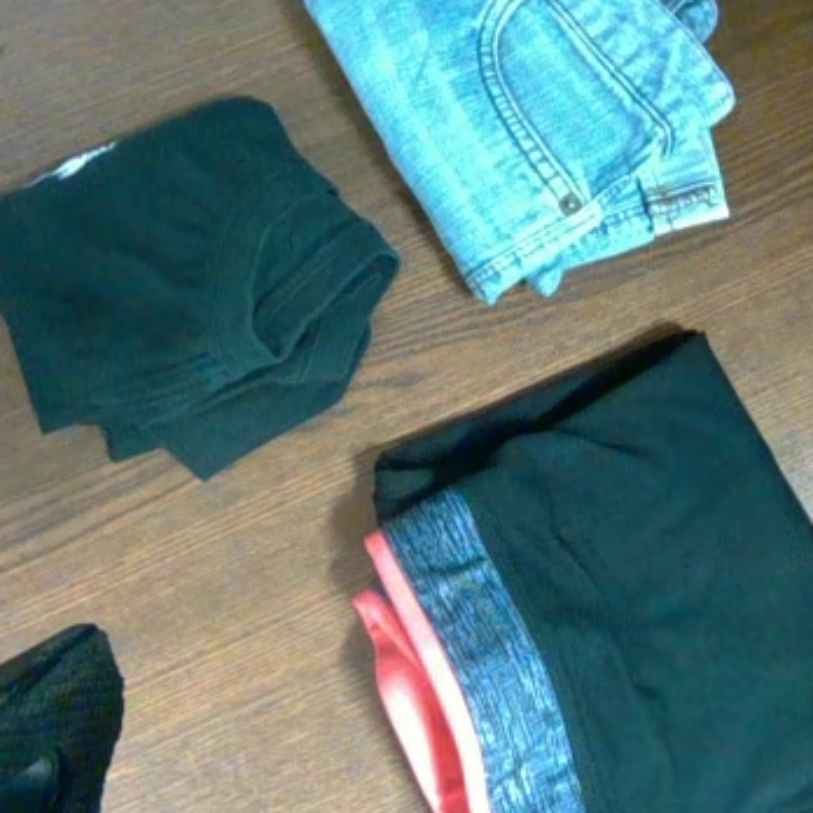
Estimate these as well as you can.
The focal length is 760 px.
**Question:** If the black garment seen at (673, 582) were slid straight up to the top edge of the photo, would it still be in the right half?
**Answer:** Yes

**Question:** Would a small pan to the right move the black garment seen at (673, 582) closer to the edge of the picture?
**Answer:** No

